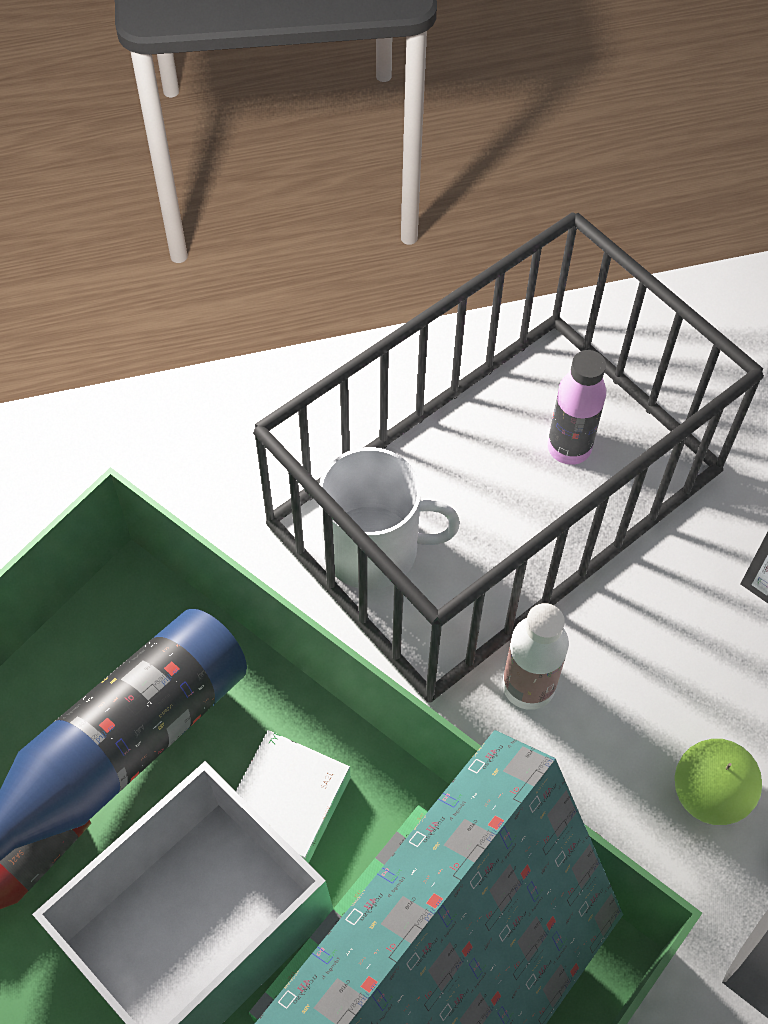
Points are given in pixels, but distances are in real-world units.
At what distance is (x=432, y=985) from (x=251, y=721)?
1.203 feet

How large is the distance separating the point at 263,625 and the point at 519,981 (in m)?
0.387

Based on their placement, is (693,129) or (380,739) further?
(693,129)

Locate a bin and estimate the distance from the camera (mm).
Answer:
[188, 908], 1061 mm

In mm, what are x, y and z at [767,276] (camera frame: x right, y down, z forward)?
(405, -249, 1431)

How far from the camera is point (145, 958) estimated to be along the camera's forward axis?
3.413 feet

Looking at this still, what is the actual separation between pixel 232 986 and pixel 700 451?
609 millimetres

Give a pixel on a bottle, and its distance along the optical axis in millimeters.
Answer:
(578, 409), 1231 millimeters

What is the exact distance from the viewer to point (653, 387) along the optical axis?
130.8 cm

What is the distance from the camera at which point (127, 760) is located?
105.5 cm

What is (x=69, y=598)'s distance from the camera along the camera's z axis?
123.2cm

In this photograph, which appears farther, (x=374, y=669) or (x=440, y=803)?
(x=374, y=669)

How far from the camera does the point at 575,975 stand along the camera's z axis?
99.0 centimetres

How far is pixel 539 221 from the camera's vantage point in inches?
89.21

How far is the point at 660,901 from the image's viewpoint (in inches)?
39.71

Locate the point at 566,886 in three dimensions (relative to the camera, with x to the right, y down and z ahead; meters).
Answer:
(0.128, 0.262, 0.949)

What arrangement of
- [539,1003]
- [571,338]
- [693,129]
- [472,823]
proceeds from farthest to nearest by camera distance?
1. [693,129]
2. [571,338]
3. [539,1003]
4. [472,823]

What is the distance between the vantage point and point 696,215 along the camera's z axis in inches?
89.58

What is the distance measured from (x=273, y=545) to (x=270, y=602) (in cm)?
15.1
